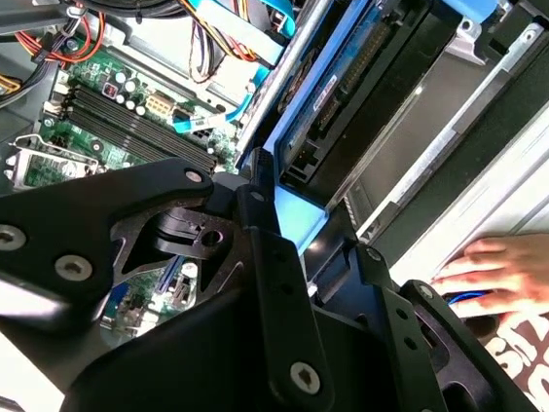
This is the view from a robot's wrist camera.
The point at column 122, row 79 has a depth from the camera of 31.2 cm.
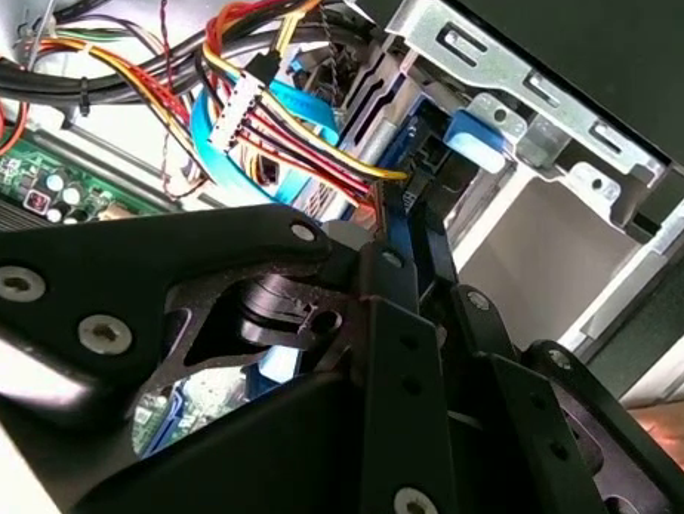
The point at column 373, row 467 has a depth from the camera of 6.7 cm.
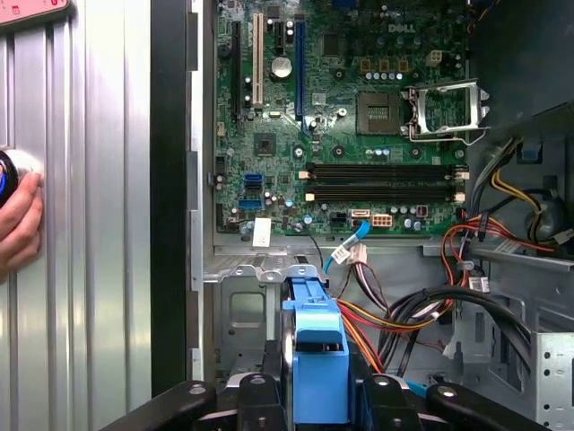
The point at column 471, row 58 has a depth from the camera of 34.5 cm.
